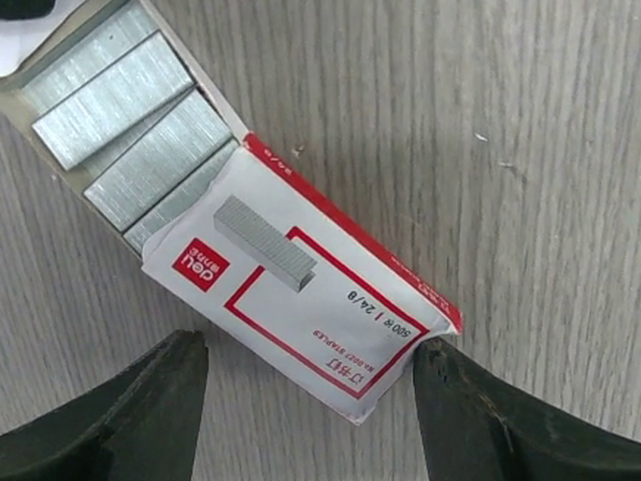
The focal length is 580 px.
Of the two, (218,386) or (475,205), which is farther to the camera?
(218,386)

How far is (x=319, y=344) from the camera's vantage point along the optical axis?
0.137 meters

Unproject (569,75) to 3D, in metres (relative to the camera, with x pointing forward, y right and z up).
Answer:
(0.124, 0.053, 0.035)

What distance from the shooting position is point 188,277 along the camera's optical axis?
131 mm

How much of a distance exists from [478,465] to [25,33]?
4.66 inches

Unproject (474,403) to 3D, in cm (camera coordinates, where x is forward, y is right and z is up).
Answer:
(9.4, 2.5, -2.7)

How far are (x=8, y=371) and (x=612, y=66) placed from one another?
17.2 centimetres

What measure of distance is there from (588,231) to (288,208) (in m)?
0.071

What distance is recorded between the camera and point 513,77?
12.5cm

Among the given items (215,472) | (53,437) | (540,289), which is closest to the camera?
(53,437)

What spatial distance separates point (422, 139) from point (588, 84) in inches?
1.44

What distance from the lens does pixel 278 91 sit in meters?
0.129

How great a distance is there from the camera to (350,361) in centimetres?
13.9

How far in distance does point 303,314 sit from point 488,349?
0.169 ft

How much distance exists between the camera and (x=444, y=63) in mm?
125

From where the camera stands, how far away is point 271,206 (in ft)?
0.412

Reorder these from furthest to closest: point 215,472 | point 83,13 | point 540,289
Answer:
point 215,472, point 540,289, point 83,13

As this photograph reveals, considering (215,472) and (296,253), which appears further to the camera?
(215,472)

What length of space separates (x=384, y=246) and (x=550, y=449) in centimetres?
7.4

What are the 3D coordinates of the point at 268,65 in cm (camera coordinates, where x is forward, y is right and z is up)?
(12.7, -1.1, 3.8)

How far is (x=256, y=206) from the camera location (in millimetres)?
125

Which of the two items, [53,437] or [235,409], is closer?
[53,437]

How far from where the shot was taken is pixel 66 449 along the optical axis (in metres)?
0.073
